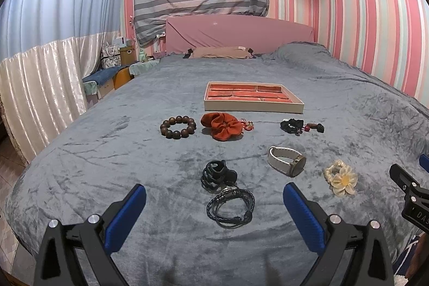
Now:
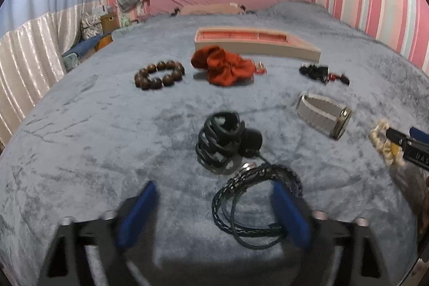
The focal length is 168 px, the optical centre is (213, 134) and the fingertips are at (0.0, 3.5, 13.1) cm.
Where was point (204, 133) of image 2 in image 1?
[205, 171]
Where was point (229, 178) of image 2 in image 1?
[217, 195]
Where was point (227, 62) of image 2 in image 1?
[225, 123]
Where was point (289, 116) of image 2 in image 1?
[260, 162]
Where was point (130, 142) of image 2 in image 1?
[162, 173]
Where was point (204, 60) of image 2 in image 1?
[209, 122]
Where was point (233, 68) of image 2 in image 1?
[228, 128]
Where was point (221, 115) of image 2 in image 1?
[215, 162]
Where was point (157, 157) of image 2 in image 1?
[179, 182]
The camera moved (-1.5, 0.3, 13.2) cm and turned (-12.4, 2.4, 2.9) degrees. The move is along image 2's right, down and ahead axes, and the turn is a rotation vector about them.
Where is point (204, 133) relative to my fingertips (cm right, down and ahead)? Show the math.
In image 1: (205, 171)
Lens distortion: small
Corrected for the turn = (205, 171) rotated by (12.4, -2.4, -2.9) degrees = (199, 135)
Parallax in x = 199 − 204 = -5 px, too small to triangulate
Estimated depth ≈ 13.9 cm
Right of the camera = (x − centre x) × depth / focal length = (204 − 213) × 13.9 / 168 = -0.7 cm
Down from the camera = (y − centre y) × depth / focal length = (133 − 134) × 13.9 / 168 = -0.1 cm
Offset = (right, down, depth) − fingertips = (-0.7, -0.1, 13.9) − (0.0, 3.5, 13.1) = (-0.7, -3.6, 0.8) cm
If I closed now, would that point be between the fingertips? no
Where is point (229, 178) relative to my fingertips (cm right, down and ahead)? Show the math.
In image 1: (217, 195)
Lens distortion: too large to triangulate
Estimated depth ≈ 13.7 cm
Right of the camera = (x − centre x) × depth / focal length = (229 − 213) × 13.7 / 168 = 1.3 cm
Down from the camera = (y − centre y) × depth / focal length = (178 − 134) × 13.7 / 168 = 3.6 cm
Offset = (right, down, depth) − fingertips = (1.3, 3.6, 13.7) − (0.0, 3.5, 13.1) = (1.3, 0.1, 0.6) cm
If I closed now, would that point be between the fingertips? maybe
